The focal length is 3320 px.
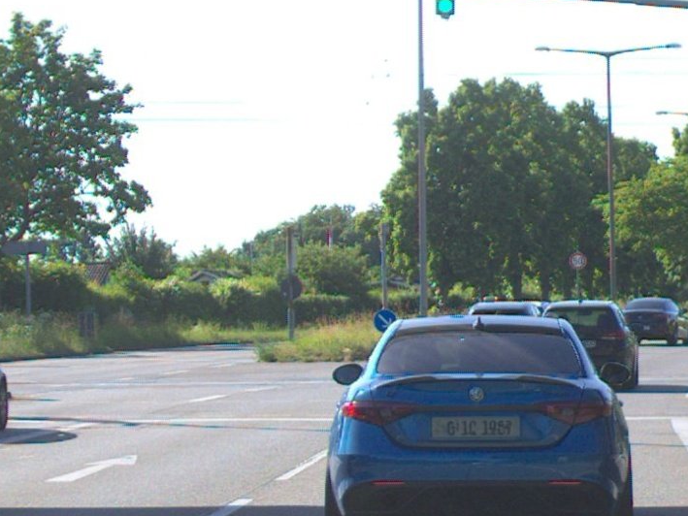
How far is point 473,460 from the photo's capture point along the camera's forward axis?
62.3ft

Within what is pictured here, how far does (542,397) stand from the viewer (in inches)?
750

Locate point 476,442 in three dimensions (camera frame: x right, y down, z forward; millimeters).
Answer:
(762, 1054, 19113)

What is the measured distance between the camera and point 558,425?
19.2 meters

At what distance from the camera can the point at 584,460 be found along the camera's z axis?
62.4 ft

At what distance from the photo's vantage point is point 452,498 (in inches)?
752

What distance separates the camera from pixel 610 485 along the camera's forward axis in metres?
19.1

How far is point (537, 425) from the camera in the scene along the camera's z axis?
19.2 meters

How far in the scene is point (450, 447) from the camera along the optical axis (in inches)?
754

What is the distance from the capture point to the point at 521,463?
1893 centimetres
